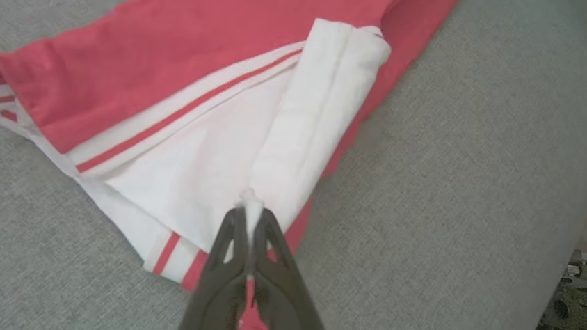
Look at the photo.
**Question:** Using depth, how far is the spot at (206, 141) from the spot at (446, 310)? I need it in centimetres.
**Answer:** approximately 15.6 cm

**Question:** What's the range from the camera to the spot at (325, 103)? I need it in centimetres.
**Answer:** approximately 14.8 cm

**Question:** If I'm looking through this camera, how far away is the spot at (446, 310)? I need it in centimetres.
**Answer:** approximately 18.9 cm

**Question:** Depth reading at the spot at (423, 196)? I need it in centimetres.
**Answer:** approximately 20.8 cm

